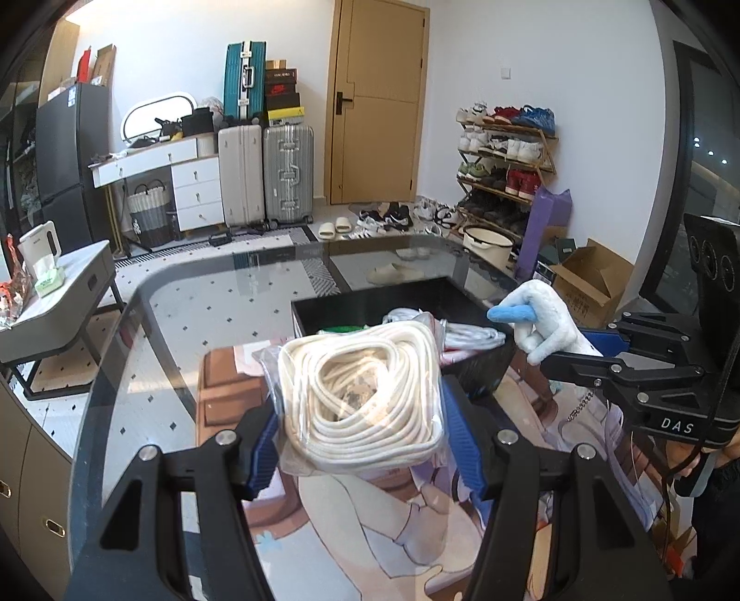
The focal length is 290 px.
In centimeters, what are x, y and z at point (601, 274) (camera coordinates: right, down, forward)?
(112.0, -16.0, 102.5)

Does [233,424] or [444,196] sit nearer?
[233,424]

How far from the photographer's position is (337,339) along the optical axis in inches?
4.90

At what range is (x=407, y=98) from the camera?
6.816 feet

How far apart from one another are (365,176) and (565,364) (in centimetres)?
258.6

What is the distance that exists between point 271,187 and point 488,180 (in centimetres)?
142.8

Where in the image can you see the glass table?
(175,324)

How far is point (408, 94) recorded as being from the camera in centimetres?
205.2

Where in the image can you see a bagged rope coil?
[363, 392]

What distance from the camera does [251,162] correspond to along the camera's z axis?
1.573m

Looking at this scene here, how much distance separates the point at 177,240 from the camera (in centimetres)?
167.9

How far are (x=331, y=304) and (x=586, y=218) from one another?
1.621 m

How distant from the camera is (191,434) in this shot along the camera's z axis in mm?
200

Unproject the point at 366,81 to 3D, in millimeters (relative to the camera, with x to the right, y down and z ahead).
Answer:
(-18, -1937, 1871)

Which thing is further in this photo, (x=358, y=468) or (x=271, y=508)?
(x=271, y=508)

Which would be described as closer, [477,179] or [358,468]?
[358,468]

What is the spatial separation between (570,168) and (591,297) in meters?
0.831

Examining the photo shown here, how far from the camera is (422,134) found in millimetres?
2326

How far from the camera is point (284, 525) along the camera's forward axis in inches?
5.85
